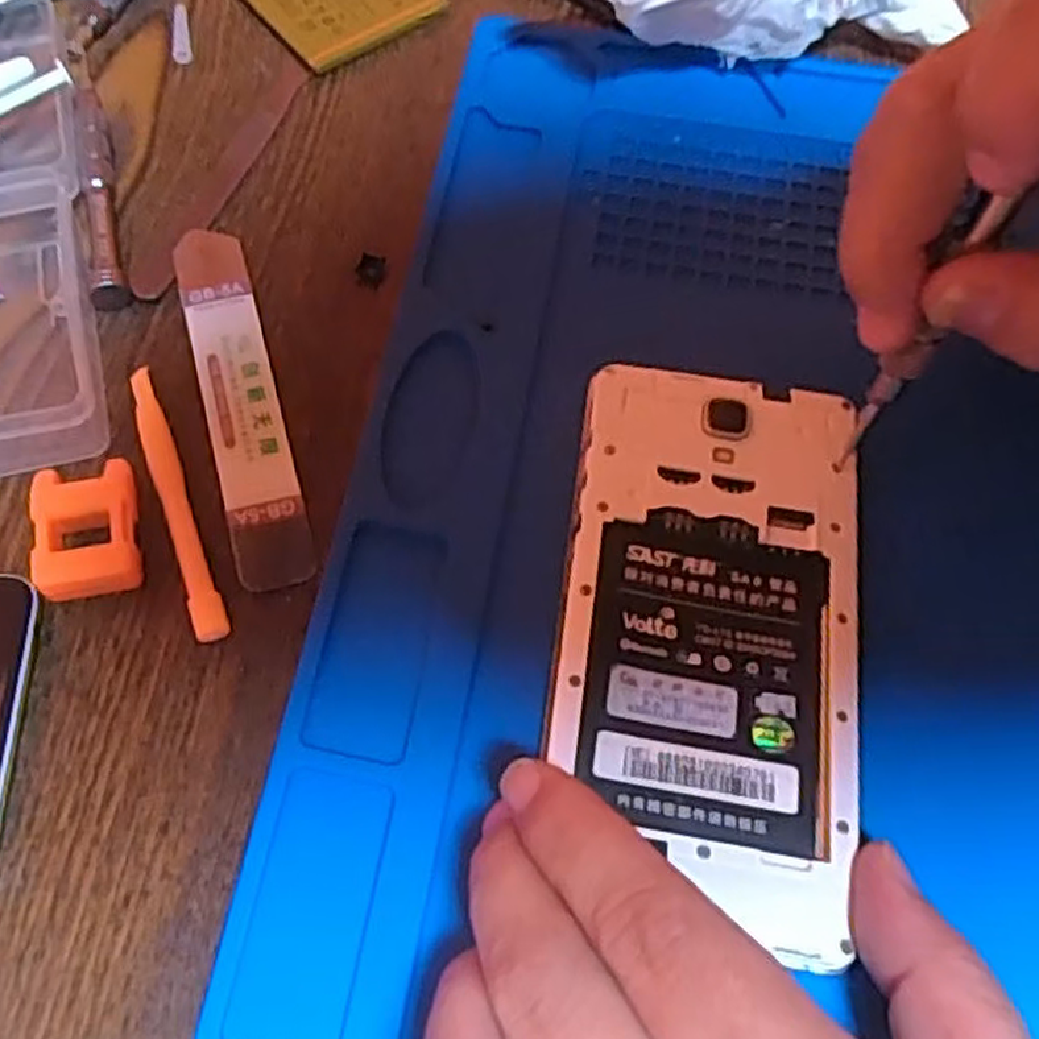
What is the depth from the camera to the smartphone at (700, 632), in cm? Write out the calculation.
Edge pixels: (818, 391), (783, 964)
Physical span across the line of sight ≈ 13.8 cm
Span in the image = √((818 - 783)² + (964 - 391)²) = 574 px
Focal length ≈ 980 px
Depth = focal length × physical span / span in the image = 980 × 13.8 / 574 = 23.6 cm
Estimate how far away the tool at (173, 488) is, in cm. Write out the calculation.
Edge pixels: (133, 373), (215, 641)
Physical span across the line of sight ≈ 7.4 cm
Span in the image = √((215 - 133)² + (641 - 373)²) = 280 px
Depth = focal length × physical span / span in the image = 980 × 7.4 / 280 = 25.9 cm
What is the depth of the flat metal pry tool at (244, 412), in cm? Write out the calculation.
Edge pixels: (207, 230), (281, 588)
Physical span across the line of sight ≈ 10.2 cm
Span in the image = √((281 - 207)² + (588 - 230)²) = 366 px
Depth = focal length × physical span / span in the image = 980 × 10.2 / 366 = 27.3 cm
